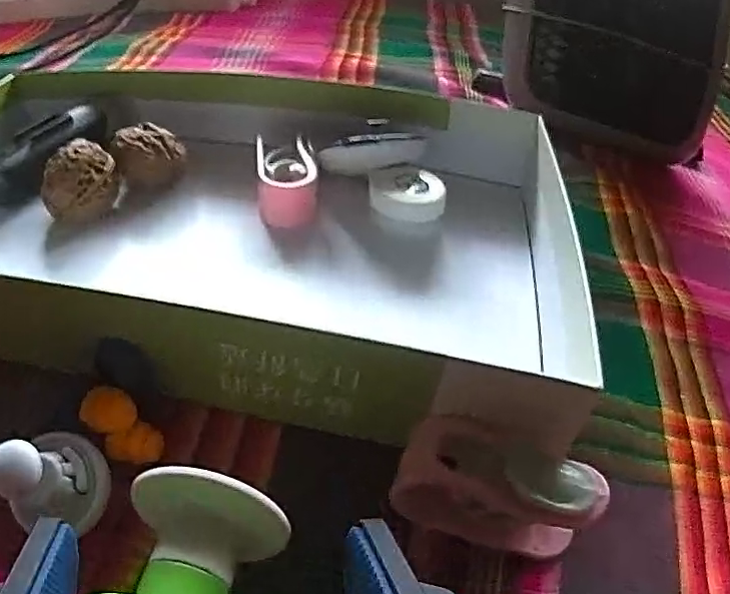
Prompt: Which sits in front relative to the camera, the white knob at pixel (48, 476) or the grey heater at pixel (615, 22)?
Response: The white knob is closer.

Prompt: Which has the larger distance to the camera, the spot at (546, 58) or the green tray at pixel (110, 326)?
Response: The spot at (546, 58) is further.

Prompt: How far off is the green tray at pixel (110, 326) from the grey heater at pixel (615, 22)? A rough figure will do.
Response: Roughly 27 cm in a straight line.

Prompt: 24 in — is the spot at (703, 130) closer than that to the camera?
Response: yes

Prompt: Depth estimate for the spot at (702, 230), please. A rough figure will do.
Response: The camera is 27 cm from the spot at (702, 230).

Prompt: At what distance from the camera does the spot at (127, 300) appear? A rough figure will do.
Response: The camera is 13 cm from the spot at (127, 300).

